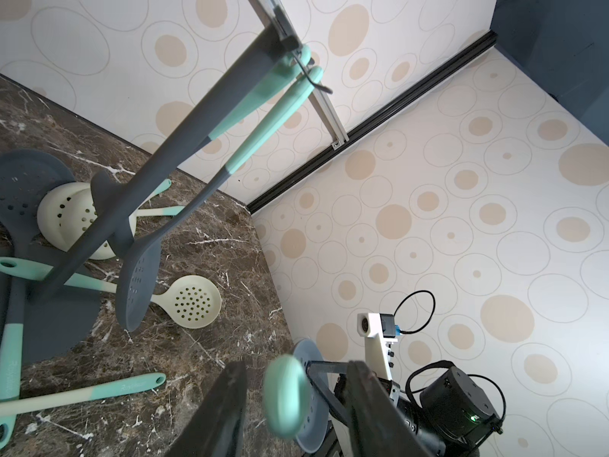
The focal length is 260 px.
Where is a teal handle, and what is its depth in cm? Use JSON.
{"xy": [299, 91], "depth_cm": 18.0}
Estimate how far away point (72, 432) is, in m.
0.284
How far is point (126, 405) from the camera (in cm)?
34.1
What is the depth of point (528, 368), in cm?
59.4
